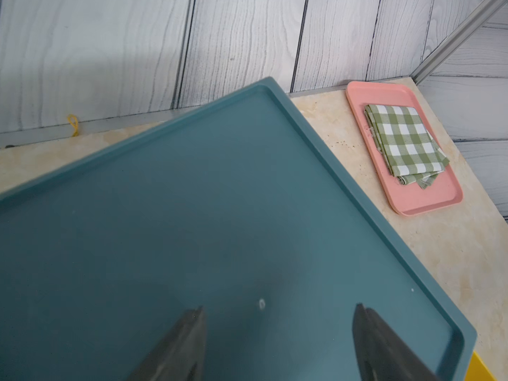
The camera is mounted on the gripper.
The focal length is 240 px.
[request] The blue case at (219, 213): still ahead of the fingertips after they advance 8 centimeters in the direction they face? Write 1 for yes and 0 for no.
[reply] 0
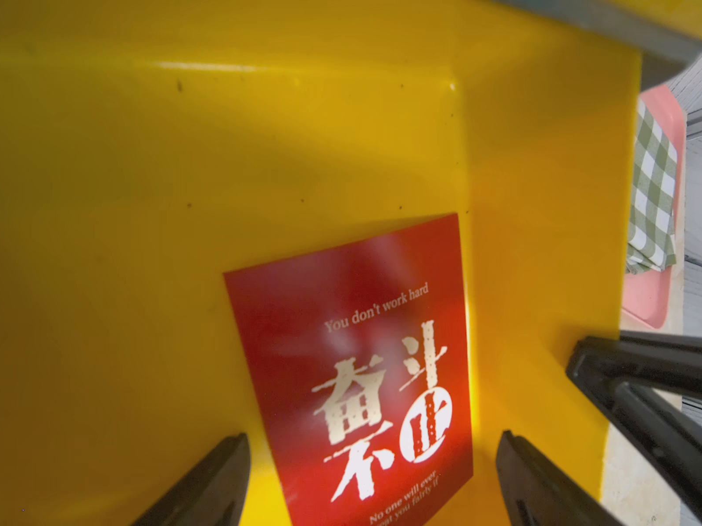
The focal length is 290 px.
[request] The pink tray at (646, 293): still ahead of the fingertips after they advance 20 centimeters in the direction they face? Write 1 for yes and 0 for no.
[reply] 1
